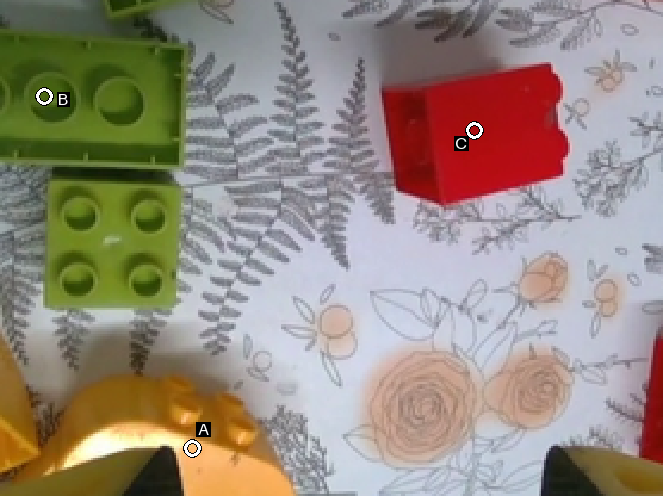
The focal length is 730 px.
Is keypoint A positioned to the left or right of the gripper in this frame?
Left.
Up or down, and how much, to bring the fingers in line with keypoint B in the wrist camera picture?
Estimate: 2.0 centimetres up.
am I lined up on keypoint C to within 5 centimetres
Yep.
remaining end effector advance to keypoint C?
Keypoint C is 11.3 centimetres ahead.
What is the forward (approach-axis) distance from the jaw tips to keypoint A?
Something like 6.7 centimetres.
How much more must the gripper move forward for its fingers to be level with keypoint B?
Keypoint B: 10.2 centimetres.
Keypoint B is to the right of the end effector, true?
Nope.
